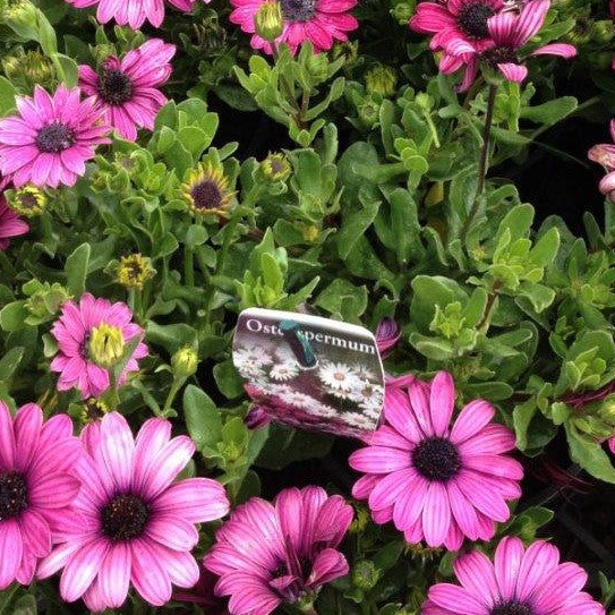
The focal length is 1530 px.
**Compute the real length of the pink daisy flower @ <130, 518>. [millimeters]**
About 63 mm.

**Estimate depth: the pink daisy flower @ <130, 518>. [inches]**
Roughly 18.9 in from the viewpoint.

